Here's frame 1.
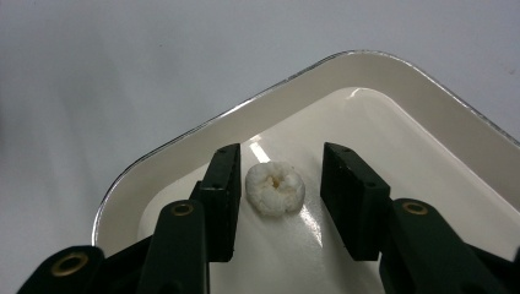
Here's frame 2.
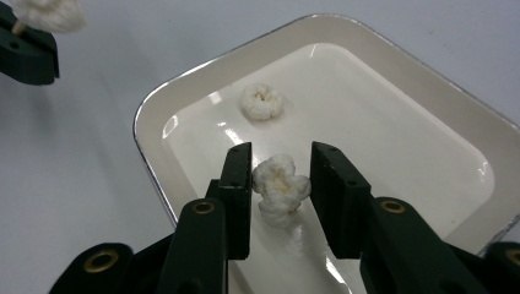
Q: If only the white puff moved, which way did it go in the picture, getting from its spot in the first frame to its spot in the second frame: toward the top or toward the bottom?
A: toward the top
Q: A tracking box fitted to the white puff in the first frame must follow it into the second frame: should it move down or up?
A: up
